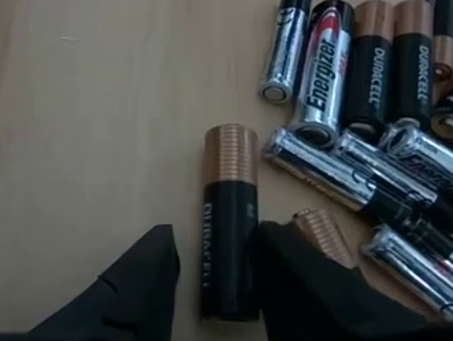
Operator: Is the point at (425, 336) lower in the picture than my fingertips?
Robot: Yep.
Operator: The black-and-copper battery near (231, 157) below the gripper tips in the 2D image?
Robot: Nope.
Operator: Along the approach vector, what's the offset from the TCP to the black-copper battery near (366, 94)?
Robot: 0.025 metres.
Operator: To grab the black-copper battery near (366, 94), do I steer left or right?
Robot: Right.
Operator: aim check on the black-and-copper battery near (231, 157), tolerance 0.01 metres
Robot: Nope.
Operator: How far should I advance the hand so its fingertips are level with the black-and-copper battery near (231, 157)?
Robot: 0.008 metres.
